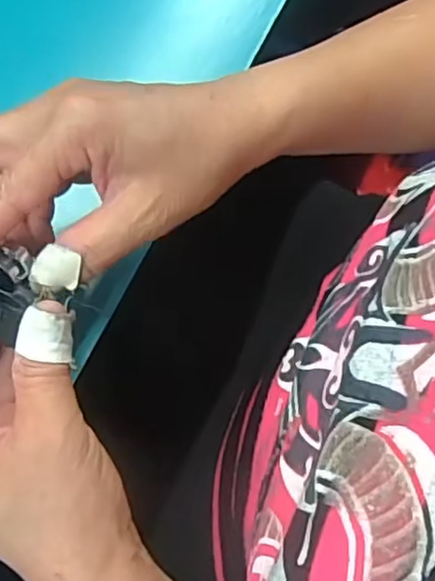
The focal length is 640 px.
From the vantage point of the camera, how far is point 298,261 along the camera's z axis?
540mm

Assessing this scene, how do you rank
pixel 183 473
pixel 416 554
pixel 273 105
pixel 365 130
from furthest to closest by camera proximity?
1. pixel 183 473
2. pixel 365 130
3. pixel 273 105
4. pixel 416 554

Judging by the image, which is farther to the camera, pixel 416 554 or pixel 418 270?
pixel 418 270

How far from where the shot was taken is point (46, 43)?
1.225 ft

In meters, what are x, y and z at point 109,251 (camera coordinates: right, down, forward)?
(-0.045, -0.016, 0.258)

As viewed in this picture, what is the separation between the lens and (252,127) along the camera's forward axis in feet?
0.88

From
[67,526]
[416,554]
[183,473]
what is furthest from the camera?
[183,473]

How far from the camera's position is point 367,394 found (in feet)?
0.79

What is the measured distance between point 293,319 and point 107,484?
0.32 meters

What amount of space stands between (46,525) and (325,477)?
3.98 inches

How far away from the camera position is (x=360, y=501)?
20.8cm

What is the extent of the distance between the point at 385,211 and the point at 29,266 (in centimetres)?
15.5

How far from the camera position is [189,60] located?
38.5cm

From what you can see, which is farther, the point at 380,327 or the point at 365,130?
the point at 365,130

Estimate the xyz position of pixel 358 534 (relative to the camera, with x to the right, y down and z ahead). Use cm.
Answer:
(4.0, 7.1, 20.3)

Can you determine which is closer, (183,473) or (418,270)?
(418,270)

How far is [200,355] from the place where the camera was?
1.773 ft

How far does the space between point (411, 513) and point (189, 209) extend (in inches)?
5.36

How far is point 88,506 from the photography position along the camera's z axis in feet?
0.79

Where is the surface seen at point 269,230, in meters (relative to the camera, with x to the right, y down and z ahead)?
(0.040, -0.050, 0.533)

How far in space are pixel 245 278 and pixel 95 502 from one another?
0.32m

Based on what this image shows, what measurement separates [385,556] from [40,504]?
0.389ft

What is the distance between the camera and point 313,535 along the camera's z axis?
21.9 cm
